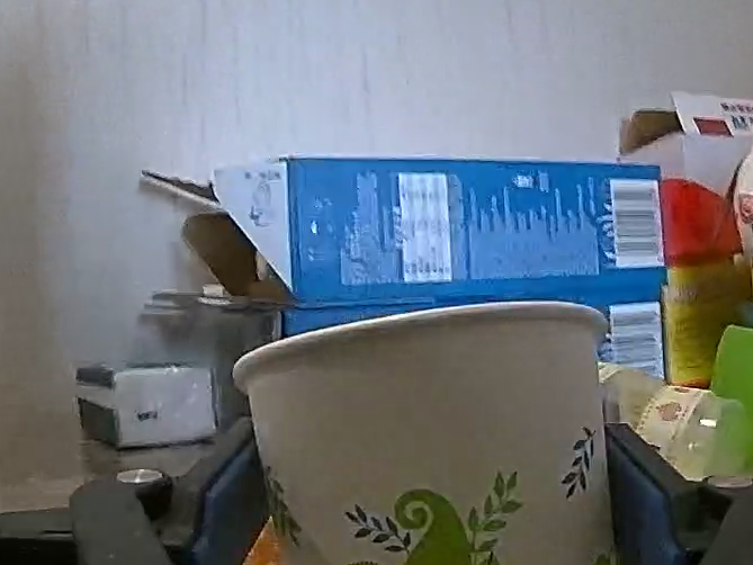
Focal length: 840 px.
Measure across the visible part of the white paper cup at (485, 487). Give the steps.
True span ≈ 5.2 cm
Endpoints: (270, 496), (607, 483)
Span in pixels = √((607 − 270)² + (496 − 483)²) = 337 px
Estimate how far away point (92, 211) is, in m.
0.778
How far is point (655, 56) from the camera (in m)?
1.041
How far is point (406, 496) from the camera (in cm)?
11.4
